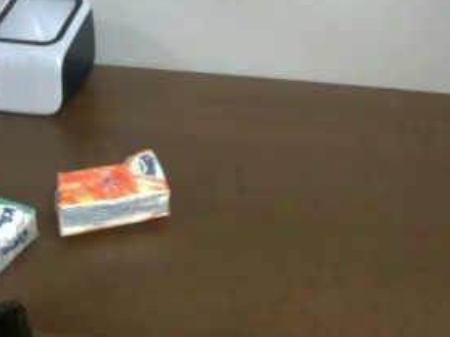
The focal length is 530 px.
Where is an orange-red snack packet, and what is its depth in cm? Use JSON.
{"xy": [113, 195], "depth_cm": 35.6}
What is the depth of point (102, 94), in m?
0.560
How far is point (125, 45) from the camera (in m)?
0.623
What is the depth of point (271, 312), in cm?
31.7
